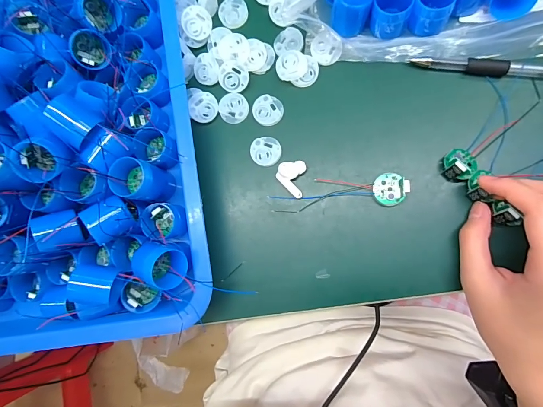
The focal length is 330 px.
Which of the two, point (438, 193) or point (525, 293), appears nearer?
point (525, 293)

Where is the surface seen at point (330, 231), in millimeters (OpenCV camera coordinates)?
(48, 23, 264)

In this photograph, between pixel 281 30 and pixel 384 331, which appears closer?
pixel 281 30

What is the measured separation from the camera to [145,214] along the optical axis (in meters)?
0.27

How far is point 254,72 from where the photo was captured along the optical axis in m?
0.29

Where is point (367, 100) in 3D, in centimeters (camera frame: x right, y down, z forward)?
(8.0, -8.5, 26.9)

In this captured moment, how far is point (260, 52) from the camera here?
282 millimetres

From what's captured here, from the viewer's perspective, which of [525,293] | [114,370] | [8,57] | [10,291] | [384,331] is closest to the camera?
[525,293]

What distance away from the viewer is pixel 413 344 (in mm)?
395

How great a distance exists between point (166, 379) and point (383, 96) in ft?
2.62

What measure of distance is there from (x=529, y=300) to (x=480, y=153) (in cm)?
11.2

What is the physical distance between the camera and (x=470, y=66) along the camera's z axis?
0.25 m

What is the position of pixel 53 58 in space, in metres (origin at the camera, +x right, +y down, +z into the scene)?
(-0.176, -0.118, 0.264)

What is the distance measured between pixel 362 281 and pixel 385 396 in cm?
18.0

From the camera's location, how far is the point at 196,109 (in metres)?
0.28

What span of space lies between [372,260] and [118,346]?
3.830ft

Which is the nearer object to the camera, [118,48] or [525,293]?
[525,293]

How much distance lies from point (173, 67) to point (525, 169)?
0.944 ft

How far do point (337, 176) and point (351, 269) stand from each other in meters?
0.08

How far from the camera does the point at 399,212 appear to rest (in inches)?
10.15

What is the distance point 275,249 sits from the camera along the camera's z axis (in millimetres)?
269

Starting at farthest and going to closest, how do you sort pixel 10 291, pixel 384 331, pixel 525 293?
pixel 384 331
pixel 10 291
pixel 525 293

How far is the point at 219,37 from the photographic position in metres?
0.29
